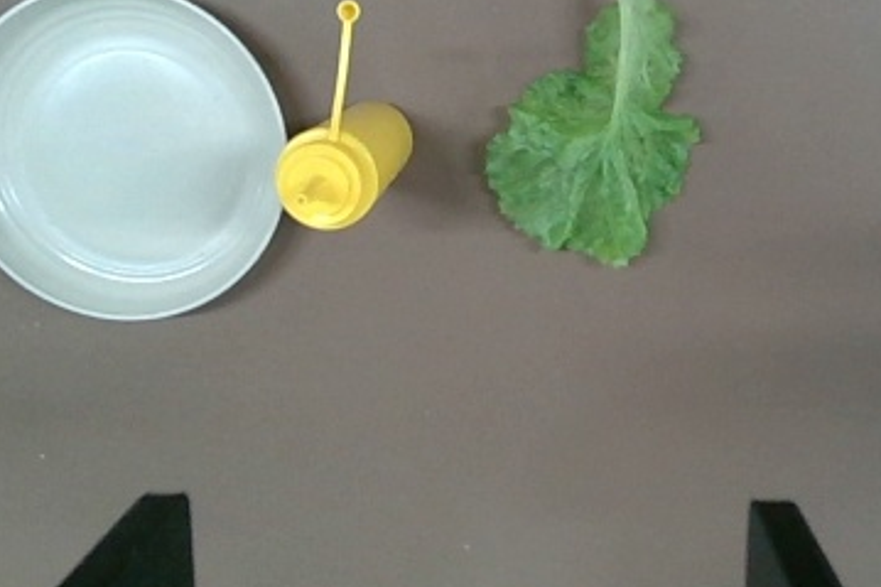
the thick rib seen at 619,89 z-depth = 21 inches.
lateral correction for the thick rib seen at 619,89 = Right by 2 inches.
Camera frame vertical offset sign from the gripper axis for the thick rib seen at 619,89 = Up.
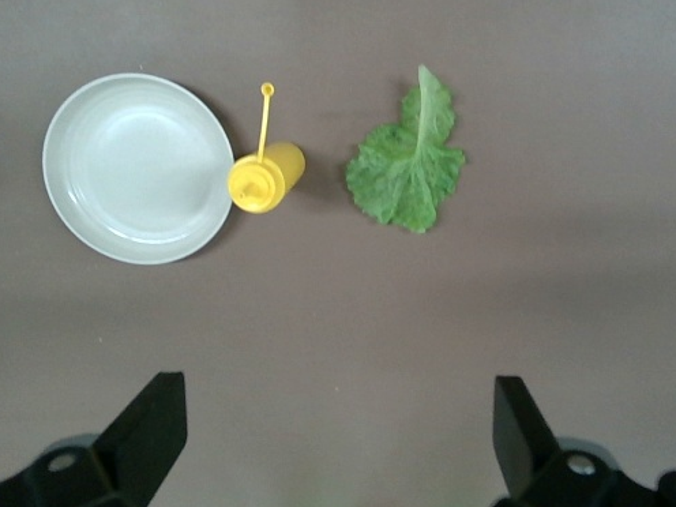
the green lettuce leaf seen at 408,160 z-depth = 21 inches.
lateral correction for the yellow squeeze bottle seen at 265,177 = Left by 3 inches.
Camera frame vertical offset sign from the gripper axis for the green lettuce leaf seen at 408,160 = Up.
